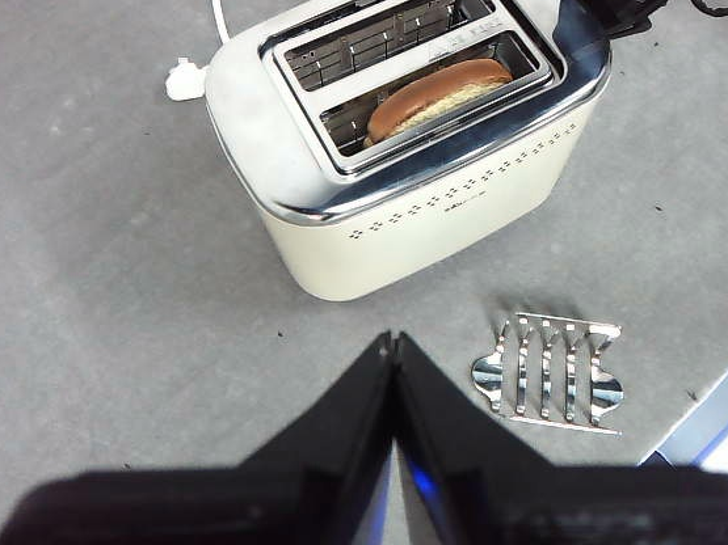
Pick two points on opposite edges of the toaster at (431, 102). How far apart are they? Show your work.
Real size ≈ 24.8 cm
Edge pixels: (248, 190), (598, 23)
Size in pixels = sqrt((598 - 248)^2 + (190 - 23)^2) = 388 px
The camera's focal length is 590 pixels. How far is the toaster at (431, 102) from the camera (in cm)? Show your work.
Depth = focal length * real size / size in pixels = 590 * 24.8 / 388 = 37.7 cm
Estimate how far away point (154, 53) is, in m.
0.613
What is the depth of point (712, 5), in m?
0.636
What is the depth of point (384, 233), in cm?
38.5
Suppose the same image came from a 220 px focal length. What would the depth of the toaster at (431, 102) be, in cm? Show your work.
Depth = focal length * real size / size in pixels = 220 * 24.8 / 388 = 14.1 cm
